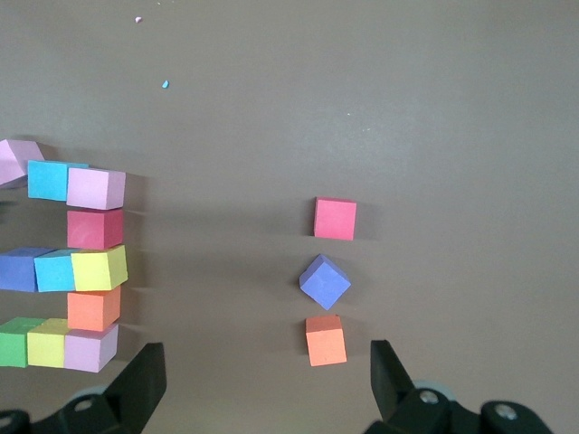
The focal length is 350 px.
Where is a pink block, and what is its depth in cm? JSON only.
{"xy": [335, 221], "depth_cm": 54.0}
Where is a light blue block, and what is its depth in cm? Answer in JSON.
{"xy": [47, 175], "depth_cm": 53.8}
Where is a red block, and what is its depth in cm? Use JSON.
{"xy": [95, 230], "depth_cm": 54.5}
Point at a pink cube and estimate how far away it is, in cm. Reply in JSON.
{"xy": [95, 189], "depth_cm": 53.8}
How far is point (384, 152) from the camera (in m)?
0.58
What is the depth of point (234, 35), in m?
0.56
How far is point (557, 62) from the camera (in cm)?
55.5
